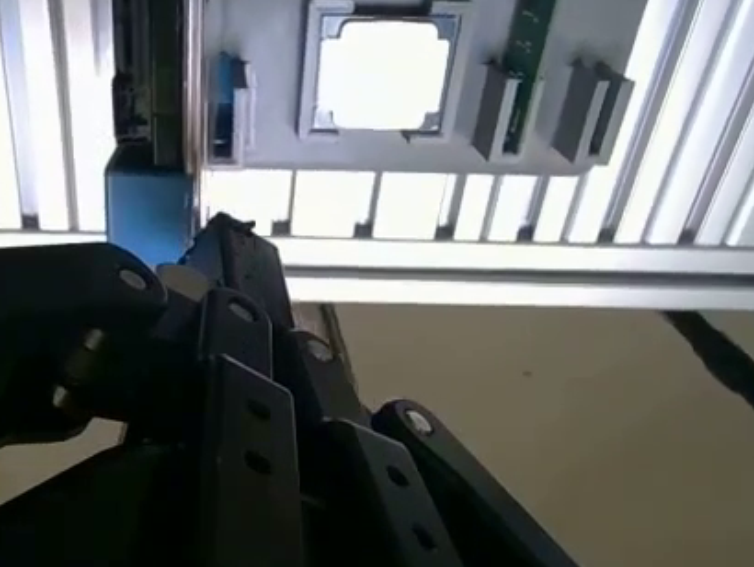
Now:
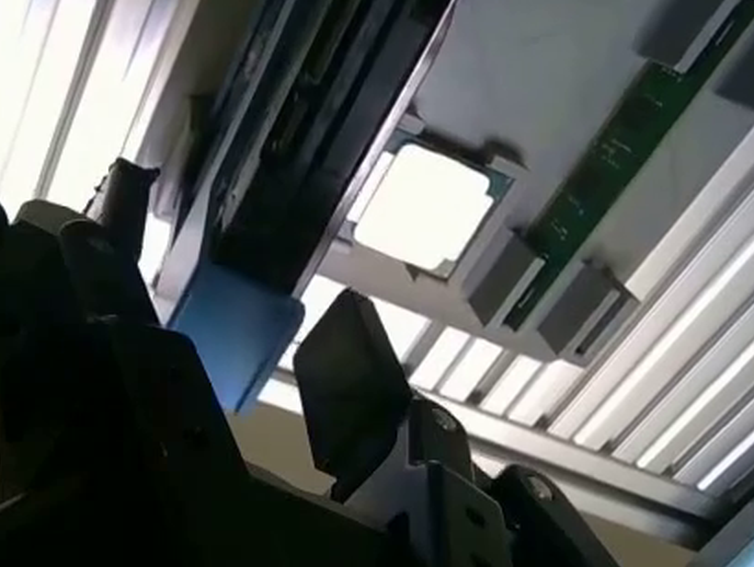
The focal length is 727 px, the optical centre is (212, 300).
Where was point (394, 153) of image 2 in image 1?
[337, 37]
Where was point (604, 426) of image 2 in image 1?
[673, 216]
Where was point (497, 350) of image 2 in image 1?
[531, 180]
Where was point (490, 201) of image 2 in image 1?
[446, 44]
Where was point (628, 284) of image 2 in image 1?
[625, 68]
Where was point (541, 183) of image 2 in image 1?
[492, 8]
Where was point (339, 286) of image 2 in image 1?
[347, 175]
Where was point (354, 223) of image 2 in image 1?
[330, 112]
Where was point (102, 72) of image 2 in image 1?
[76, 71]
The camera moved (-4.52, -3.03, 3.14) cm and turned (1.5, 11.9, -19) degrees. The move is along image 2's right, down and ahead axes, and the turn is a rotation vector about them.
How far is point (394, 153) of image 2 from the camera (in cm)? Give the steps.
In image 1: (337, 37)
Lens distortion: small
Without the rotation = (337, 37) rotated by (-1.5, -11.9, 19) degrees = (260, 93)
Shift in x = 260 - 394 = -134 px
Pixels from centre = 260 - 212 = 48 px
Depth = (focal length × move right - pixels from centre × move ahead) / shift = (727 × (-4.52) - 48 × 3.14) / (-134) = (-3286.04 - 150.72) / (-134) = -3436.76 / (-134) = 25.6 cm
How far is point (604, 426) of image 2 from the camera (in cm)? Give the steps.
In image 1: (673, 216)
Lens distortion: small
Without the rotation = (673, 216) rotated by (-1.5, -11.9, 19) degrees = (485, 358)
Shift in x = 485 - 604 = -119 px
Pixels from centre = 485 - 212 = 273 px
Depth = (focal length × move right - pixels from centre × move ahead) / shift = (727 × (-4.52) - 273 × 3.14) / (-119) = (-3286.04 - 857.22) / (-119) = -4143.26 / (-119) = 34.8 cm
